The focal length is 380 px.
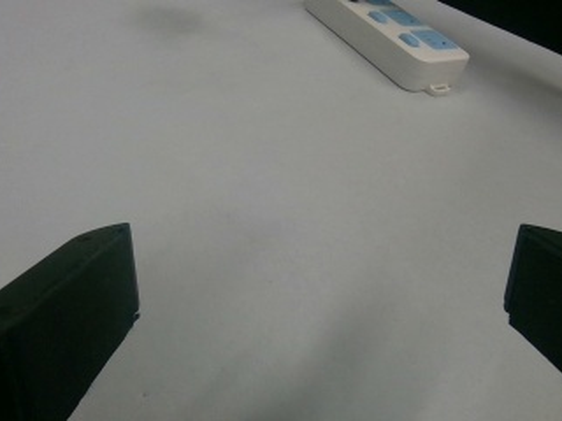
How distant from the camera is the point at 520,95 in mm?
365

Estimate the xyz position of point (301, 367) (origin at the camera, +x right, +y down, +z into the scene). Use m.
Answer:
(0.008, 0.060, 0.145)

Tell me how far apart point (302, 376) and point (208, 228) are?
77 mm

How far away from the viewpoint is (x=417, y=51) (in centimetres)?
30.6

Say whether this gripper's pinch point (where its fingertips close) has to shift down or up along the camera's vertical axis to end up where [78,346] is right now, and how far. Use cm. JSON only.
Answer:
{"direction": "down", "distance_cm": 1.7}

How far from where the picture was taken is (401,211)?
0.216 metres

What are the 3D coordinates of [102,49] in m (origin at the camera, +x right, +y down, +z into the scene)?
(-0.122, -0.110, 0.261)

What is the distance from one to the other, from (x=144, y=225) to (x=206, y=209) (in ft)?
0.096

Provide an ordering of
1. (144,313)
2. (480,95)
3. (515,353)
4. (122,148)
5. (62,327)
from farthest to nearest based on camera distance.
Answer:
(480,95) → (122,148) → (515,353) → (144,313) → (62,327)

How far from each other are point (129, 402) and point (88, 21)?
271mm

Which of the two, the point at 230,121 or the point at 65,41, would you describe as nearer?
the point at 230,121

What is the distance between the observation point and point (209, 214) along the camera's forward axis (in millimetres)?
185

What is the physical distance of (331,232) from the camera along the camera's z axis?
7.62 inches

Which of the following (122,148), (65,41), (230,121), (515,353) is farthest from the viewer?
(65,41)

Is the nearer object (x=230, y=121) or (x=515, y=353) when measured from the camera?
(x=515, y=353)

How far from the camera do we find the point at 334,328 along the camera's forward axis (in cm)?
15.8

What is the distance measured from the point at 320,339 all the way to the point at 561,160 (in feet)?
0.878

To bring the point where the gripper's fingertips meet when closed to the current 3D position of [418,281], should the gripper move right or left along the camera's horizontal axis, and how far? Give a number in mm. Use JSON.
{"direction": "right", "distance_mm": 56}

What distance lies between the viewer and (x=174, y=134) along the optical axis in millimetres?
219

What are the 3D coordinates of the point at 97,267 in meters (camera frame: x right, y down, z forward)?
(-0.035, 0.011, 0.073)

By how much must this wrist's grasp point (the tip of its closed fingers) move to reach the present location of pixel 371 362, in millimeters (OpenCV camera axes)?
(25, 53, 39)

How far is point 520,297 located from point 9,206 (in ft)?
0.623

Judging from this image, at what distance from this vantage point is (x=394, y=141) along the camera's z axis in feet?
0.861

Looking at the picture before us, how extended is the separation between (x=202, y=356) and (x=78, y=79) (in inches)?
7.41

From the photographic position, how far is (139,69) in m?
0.254

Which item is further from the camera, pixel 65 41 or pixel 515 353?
pixel 65 41

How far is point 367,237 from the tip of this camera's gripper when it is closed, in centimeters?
9.0
